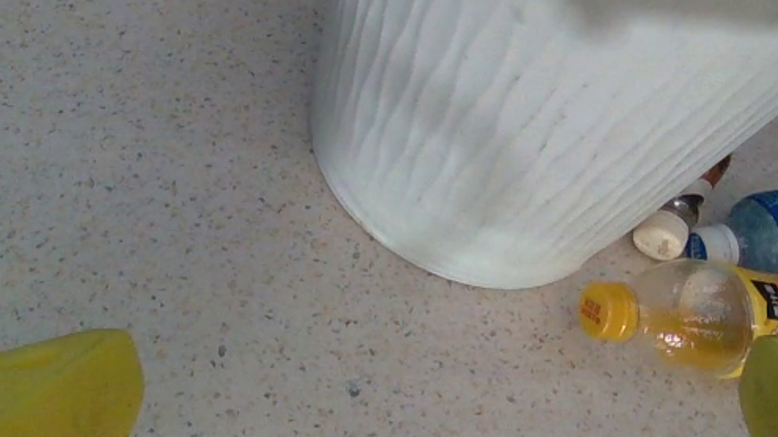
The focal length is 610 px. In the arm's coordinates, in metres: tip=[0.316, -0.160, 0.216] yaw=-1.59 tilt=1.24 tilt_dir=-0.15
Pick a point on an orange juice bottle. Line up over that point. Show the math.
Orange juice bottle: pixel (745, 315)
Going straight down, the gripper lands: below the image
Error right in the image ~ 0.224 m
Error up in the image ~ 0.114 m
Image right, in the arm's axes = (cos(yaw), sin(yaw)) = (cos(-1.59), sin(-1.59)) = (-0.019, -1.000)
Image up, in the arm's axes = (-sin(yaw), cos(yaw)) = (1.000, -0.019)
Move = error right * image right + error up * image up = 0.224 * (-0.019, -1.000) + 0.114 * (1.000, -0.019) = (0.110, -0.226) m
Goal = tip + move = (0.316, -0.160) + (0.110, -0.226) = (0.426, -0.386) m
Distance to move = sqrt(0.110**2 + (-0.226)**2) = 0.251 m
Lined up before the move (within 0.02 m)? 0.251 >= 0.02, so no
